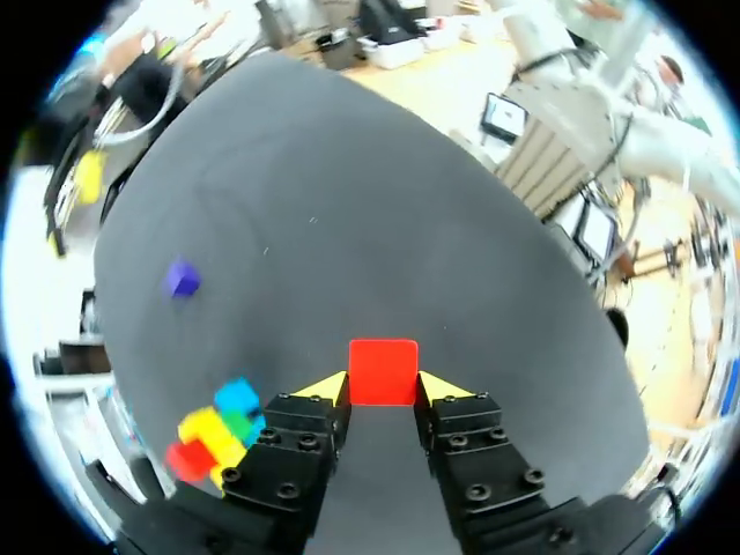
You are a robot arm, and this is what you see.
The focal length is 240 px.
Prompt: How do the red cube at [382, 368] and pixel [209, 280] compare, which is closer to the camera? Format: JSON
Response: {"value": "red cube at [382, 368]"}

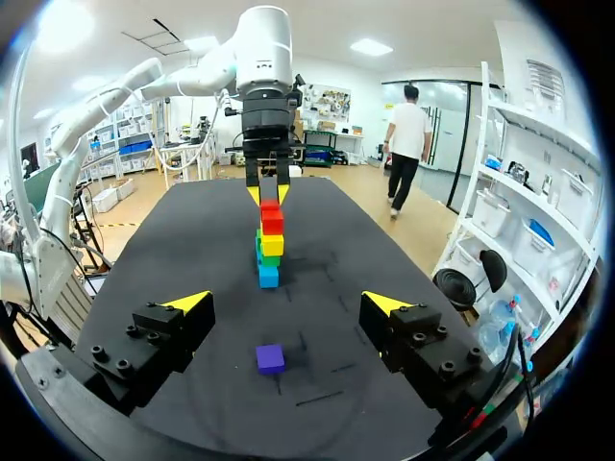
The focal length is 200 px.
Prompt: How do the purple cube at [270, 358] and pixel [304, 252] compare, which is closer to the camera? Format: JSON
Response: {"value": "purple cube at [270, 358]"}

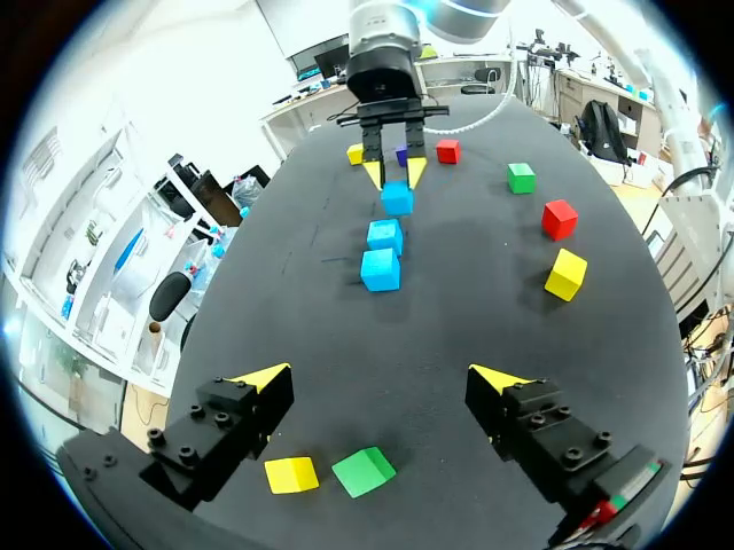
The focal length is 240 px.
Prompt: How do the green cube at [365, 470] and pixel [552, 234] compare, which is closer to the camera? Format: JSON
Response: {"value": "green cube at [365, 470]"}

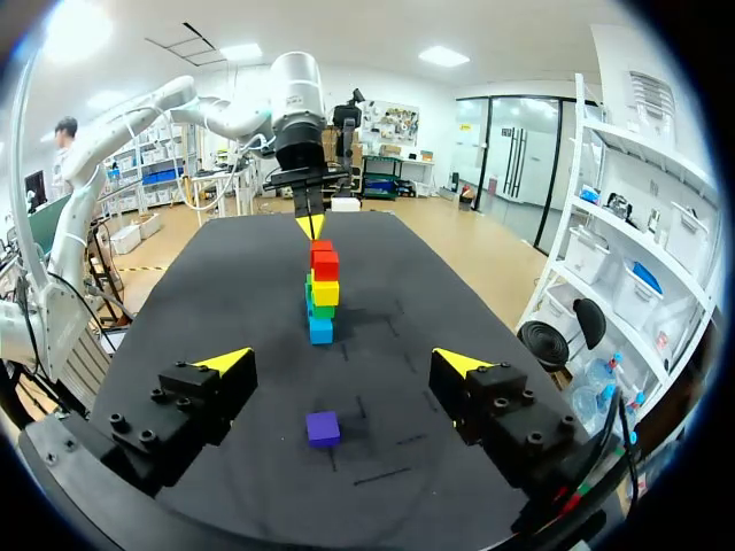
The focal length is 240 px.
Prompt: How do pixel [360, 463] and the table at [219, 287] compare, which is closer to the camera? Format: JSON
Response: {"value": "pixel [360, 463]"}

